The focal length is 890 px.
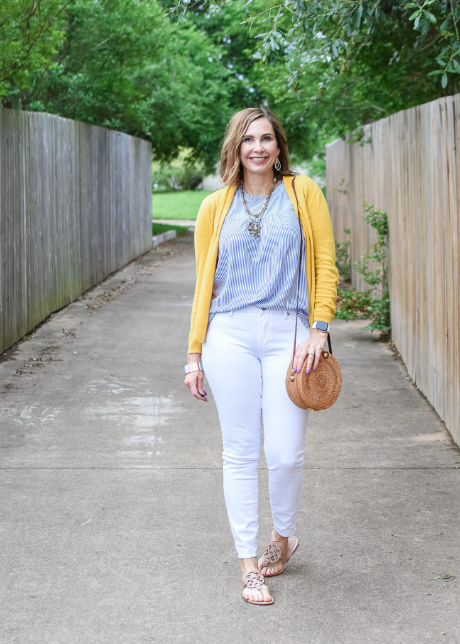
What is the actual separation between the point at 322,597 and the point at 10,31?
25.8 ft

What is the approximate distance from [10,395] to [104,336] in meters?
2.46

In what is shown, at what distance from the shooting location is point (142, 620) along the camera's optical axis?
128 inches

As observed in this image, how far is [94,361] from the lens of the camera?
778 cm

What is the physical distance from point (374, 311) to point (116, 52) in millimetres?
7816

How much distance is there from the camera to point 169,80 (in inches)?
749

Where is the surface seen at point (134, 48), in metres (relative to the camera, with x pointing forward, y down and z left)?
(15.38, -4.70, 1.65)

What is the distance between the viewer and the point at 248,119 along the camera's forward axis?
3480mm

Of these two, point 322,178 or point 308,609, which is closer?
point 308,609

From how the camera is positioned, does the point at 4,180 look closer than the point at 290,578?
No

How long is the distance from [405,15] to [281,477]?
5522 mm

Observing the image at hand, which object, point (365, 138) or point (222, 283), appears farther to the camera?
point (365, 138)

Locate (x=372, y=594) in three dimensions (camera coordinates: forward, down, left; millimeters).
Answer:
(3457, 1053, -554)

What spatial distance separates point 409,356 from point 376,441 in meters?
1.93

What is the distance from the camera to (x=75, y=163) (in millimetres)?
11523

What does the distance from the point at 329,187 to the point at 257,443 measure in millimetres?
12858

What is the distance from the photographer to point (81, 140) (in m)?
12.0

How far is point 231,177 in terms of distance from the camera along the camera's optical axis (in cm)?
353

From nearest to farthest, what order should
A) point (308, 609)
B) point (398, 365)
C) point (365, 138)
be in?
point (308, 609), point (398, 365), point (365, 138)

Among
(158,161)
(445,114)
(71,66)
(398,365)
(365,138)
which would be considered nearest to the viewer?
(445,114)

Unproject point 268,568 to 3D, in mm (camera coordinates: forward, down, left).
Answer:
(3635, 1004, -157)

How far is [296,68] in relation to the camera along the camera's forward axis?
11336 millimetres

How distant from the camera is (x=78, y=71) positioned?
1587 cm
